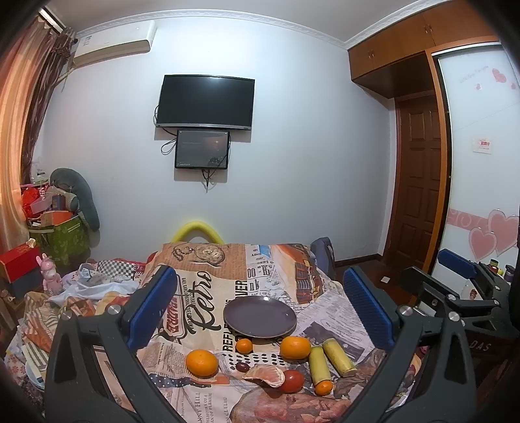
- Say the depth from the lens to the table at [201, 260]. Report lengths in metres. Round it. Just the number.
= 0.7
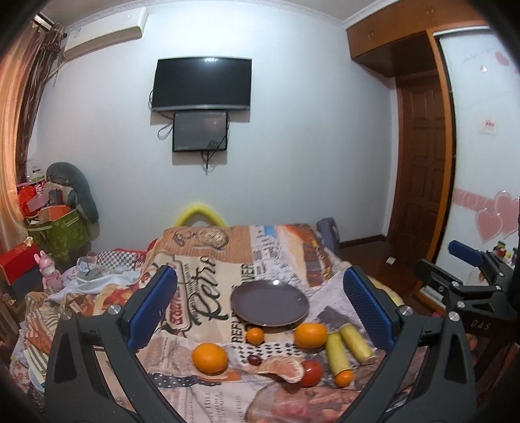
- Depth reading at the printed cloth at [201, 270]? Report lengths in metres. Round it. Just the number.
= 0.6
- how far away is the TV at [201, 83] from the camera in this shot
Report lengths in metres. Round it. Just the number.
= 1.2
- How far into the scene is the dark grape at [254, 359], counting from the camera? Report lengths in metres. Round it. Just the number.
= 0.3
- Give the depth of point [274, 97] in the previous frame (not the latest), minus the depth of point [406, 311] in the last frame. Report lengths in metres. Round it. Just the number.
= 1.4
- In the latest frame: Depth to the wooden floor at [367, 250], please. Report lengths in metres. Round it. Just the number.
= 2.0
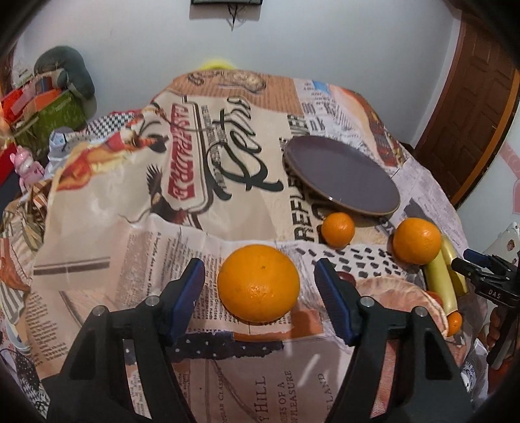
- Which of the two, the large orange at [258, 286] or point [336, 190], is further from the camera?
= point [336, 190]
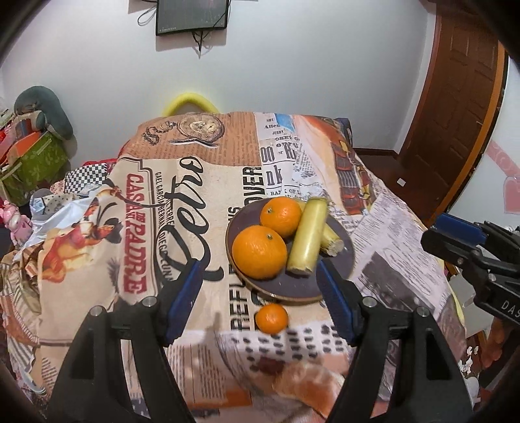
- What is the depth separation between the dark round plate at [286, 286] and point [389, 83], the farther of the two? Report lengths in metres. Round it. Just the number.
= 1.0
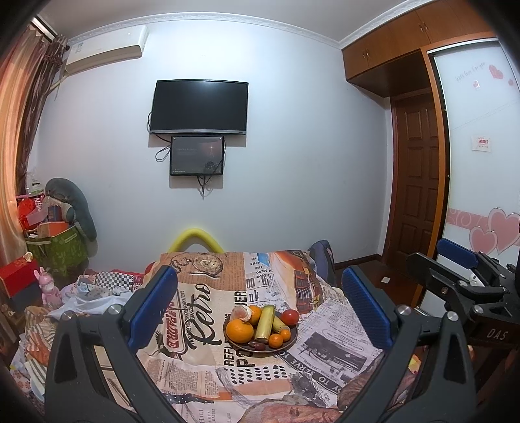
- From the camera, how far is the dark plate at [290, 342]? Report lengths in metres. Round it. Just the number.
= 0.4
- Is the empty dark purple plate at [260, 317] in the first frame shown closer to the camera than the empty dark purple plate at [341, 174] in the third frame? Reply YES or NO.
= NO.
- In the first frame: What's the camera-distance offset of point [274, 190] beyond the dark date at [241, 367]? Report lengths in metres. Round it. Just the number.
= 1.3
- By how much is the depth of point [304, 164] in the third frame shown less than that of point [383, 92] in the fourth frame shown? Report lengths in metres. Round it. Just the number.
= 1.0
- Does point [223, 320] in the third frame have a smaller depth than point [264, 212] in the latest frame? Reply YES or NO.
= YES.
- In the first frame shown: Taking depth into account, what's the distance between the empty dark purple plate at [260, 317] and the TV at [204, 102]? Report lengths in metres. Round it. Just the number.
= 1.4
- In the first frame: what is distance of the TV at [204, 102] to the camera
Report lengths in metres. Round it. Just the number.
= 1.3
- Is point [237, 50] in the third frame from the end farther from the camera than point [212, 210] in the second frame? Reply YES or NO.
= NO.
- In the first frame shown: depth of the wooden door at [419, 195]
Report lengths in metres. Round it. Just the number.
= 1.6
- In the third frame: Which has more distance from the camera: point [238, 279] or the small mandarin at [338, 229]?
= small mandarin at [338, 229]
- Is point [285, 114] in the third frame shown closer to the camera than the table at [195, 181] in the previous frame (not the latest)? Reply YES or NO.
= NO.
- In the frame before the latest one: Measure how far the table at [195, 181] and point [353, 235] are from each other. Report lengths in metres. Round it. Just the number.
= 0.3
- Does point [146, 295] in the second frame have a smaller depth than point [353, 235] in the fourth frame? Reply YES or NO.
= YES.
